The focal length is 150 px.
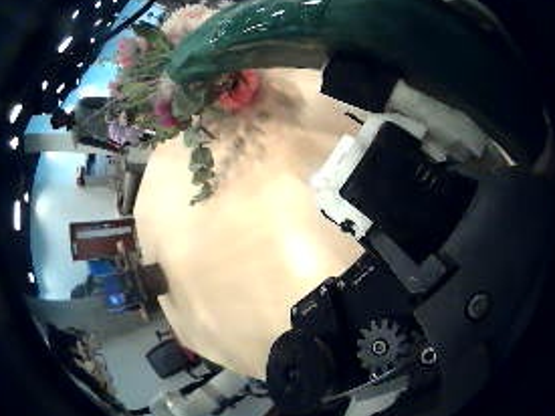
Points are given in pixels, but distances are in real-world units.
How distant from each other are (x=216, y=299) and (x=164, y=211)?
0.269 metres

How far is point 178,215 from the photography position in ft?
1.017

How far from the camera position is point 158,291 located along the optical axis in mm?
393

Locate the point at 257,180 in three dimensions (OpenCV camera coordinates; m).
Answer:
(-0.026, -0.034, 0.189)

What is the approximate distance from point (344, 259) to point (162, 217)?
1.489 feet

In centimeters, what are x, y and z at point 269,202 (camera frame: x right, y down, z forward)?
(-1.0, -0.6, 18.3)

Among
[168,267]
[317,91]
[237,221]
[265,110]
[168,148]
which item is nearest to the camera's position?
[317,91]

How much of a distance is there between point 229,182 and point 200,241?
136 mm

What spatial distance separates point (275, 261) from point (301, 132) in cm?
15.7

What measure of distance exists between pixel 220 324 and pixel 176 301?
255 mm

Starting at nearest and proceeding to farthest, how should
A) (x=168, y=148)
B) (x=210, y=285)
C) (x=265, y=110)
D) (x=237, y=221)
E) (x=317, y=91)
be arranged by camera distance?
1. (x=317, y=91)
2. (x=265, y=110)
3. (x=237, y=221)
4. (x=210, y=285)
5. (x=168, y=148)

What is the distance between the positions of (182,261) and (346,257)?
359mm

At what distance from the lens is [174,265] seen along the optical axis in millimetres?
359

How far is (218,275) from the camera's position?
251mm

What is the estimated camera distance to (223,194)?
0.736 ft

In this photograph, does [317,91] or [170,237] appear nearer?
[317,91]

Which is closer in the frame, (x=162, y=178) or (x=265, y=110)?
(x=265, y=110)

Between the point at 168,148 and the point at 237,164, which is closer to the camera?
the point at 237,164

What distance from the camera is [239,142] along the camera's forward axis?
0.656 feet

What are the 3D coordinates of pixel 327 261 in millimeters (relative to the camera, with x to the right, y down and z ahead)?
(53, 57, 154)

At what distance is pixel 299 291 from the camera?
0.569 feet

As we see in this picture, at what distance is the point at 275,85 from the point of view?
16.3 cm

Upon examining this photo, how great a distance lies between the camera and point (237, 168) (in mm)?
205
